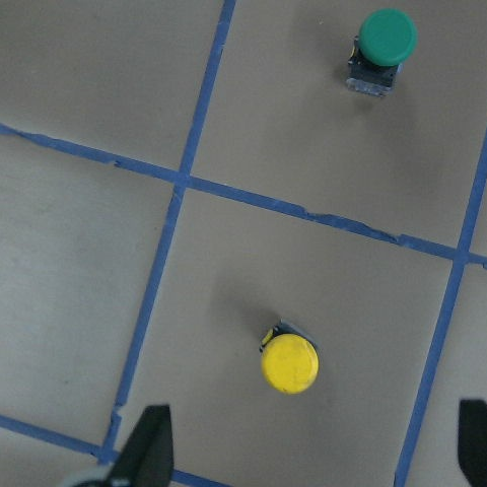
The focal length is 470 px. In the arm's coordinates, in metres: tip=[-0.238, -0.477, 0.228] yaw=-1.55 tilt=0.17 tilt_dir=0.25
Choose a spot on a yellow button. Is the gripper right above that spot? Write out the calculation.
Yellow button: at (289, 359)
Spot straight below the gripper: (306, 350)
Gap right in the picture: about -0.011 m
Gap up in the picture: about -0.007 m
Picture right, in the arm's axes = (cos(yaw), sin(yaw)) = (cos(-1.55), sin(-1.55)) = (0.021, -1.000)
Picture up, in the arm's axes = (-sin(yaw), cos(yaw)) = (1.000, 0.021)
Move = gap right * picture right + gap up * picture up = -0.011 * (0.021, -1.000) + (-0.007) * (1.000, 0.021) = (-0.007, 0.011) m
Target = tip + move = (-0.238, -0.477) + (-0.007, 0.011) = (-0.245, -0.466) m
Length of the move = sqrt((-0.007)^2 + 0.011^2) = 0.013 m
Lined up (within 0.02 m)? 0.013 < 0.02, so yes
